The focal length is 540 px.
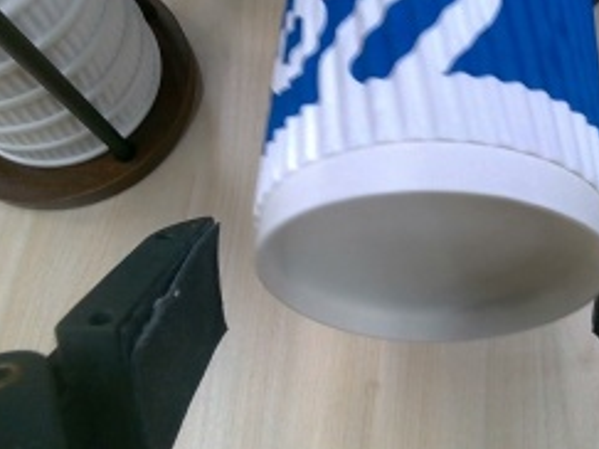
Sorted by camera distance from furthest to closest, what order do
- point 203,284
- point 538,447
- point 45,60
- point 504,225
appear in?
point 538,447
point 45,60
point 203,284
point 504,225

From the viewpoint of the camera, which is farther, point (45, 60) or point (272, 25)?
point (272, 25)

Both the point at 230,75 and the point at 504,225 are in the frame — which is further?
the point at 230,75

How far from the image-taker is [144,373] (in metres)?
0.071

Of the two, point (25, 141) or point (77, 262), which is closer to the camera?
point (25, 141)

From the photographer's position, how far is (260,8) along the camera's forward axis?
0.247 m

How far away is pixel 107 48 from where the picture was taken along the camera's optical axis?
7.19 inches

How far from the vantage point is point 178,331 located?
8.2 cm

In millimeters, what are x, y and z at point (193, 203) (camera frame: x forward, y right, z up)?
(222, -42, 9)

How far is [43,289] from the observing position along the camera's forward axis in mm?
216

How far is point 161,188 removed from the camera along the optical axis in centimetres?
22.4

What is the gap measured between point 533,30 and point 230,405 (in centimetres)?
16.4

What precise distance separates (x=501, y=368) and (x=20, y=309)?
0.182 meters

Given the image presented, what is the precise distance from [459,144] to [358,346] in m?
0.145

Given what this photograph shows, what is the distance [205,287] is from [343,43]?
4.6 cm

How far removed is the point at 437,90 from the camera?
0.076 m

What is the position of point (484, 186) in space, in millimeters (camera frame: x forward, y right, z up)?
(61, 22, 5)

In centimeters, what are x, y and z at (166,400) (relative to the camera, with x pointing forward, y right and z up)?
(7.8, -1.8, -2.5)

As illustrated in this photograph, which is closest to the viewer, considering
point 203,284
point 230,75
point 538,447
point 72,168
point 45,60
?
point 203,284

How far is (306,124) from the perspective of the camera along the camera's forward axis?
3.35 inches

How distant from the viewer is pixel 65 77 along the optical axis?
16.6cm
